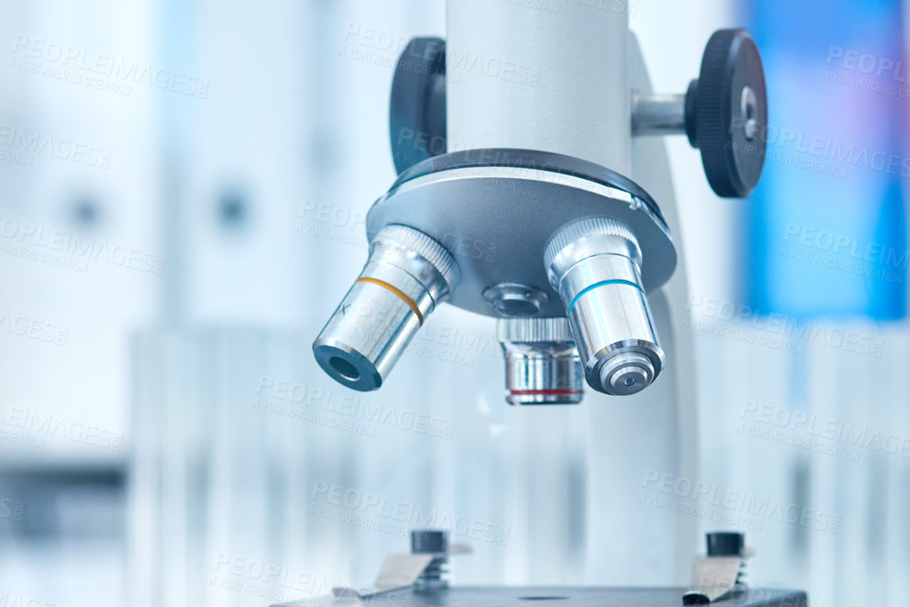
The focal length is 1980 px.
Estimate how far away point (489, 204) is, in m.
0.321
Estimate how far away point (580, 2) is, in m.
0.344
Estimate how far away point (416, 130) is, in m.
0.364
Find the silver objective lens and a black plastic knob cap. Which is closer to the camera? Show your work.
Silver objective lens: pixel (606, 303), depth: about 30.8 cm
Black plastic knob cap: pixel (728, 112), depth: about 35.4 cm
Comparison: 30.8 < 35.4
Answer: silver objective lens
